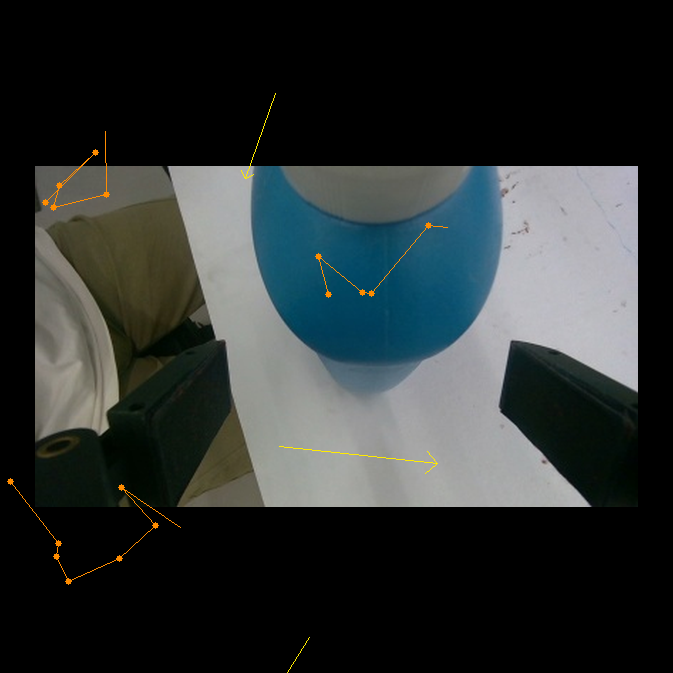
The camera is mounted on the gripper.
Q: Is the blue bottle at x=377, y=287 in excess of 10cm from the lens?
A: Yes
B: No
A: B
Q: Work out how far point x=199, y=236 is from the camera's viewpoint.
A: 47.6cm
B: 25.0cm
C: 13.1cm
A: B
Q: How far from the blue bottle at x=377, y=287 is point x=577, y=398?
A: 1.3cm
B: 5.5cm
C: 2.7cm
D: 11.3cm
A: B
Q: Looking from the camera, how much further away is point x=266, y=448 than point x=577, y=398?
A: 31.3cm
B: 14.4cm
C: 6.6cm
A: B
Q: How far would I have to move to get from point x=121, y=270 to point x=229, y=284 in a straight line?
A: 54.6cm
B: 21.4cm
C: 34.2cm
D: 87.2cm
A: B
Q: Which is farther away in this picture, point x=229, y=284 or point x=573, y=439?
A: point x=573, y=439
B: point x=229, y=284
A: B
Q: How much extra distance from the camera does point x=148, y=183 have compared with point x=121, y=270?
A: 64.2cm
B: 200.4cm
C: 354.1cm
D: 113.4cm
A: A
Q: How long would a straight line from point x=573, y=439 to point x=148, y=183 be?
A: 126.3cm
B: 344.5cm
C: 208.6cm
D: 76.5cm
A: A
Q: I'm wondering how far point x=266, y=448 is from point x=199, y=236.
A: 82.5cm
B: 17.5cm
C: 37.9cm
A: B
